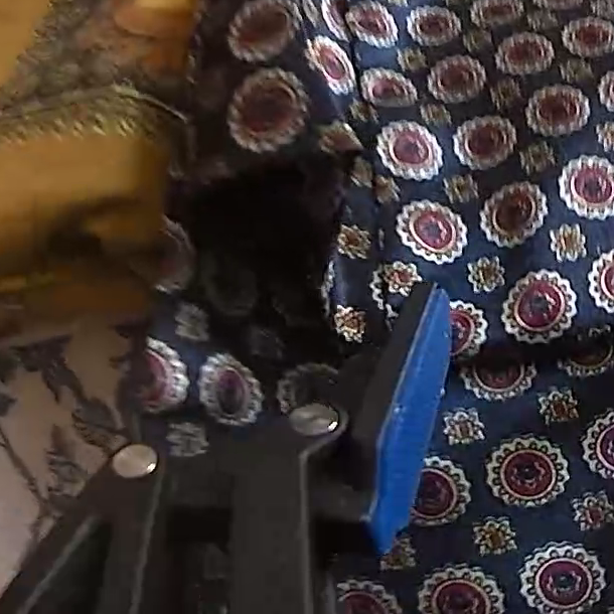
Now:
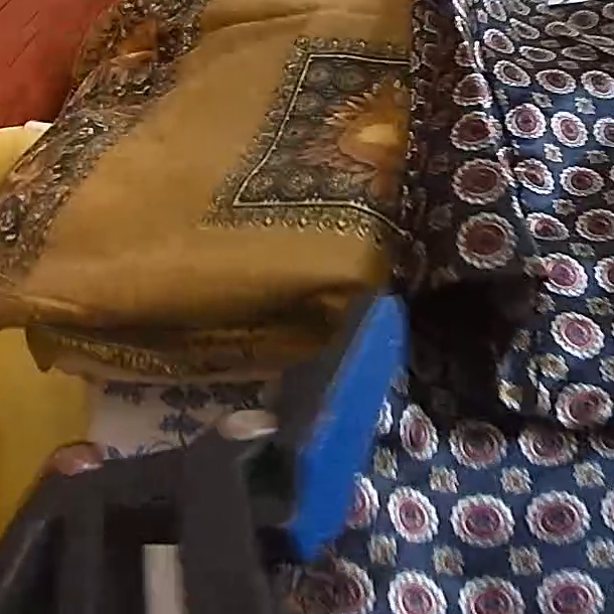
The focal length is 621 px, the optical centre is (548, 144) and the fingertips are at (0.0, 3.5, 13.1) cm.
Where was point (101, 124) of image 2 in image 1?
out of view
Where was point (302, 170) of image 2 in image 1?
[71, 58]
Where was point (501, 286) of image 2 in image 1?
[307, 173]
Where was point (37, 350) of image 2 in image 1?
out of view
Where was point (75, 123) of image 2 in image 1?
out of view
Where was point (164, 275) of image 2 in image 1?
out of view
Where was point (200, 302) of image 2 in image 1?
out of view
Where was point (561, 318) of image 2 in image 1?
[409, 210]
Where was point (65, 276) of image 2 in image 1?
out of view
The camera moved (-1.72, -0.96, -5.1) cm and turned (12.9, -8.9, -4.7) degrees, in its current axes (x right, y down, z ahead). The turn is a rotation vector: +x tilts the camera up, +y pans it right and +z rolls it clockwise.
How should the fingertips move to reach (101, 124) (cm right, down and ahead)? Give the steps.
Match in image 1: out of view, so can't triangulate
Depth ~ 20.6 cm
Right of the camera ~ -18.4 cm
Down from the camera ~ -0.8 cm
Offset = (right, down, depth) - fingertips = (-18.4, -0.8, 20.6) - (0.0, 3.5, 13.1) = (-18.4, -4.3, 7.5) cm
Would the fingertips close on that exact spot? no
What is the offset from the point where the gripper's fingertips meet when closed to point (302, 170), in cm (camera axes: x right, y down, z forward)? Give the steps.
Match in image 1: (71, 58)
Lens distortion: too large to triangulate
Depth ~ 18.8 cm
Right of the camera ~ -7.9 cm
Down from the camera ~ 0.9 cm
Offset = (right, down, depth) - fingertips = (-7.9, 0.9, 18.8) - (0.0, 3.5, 13.1) = (-7.9, -2.6, 5.7) cm
Would the fingertips close on that exact spot? no
